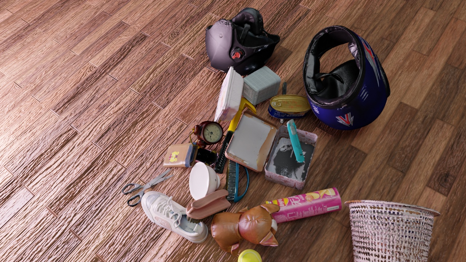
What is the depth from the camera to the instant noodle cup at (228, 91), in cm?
113.5
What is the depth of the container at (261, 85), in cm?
118.6
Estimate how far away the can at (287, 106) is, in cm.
115.4
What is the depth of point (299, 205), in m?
0.945
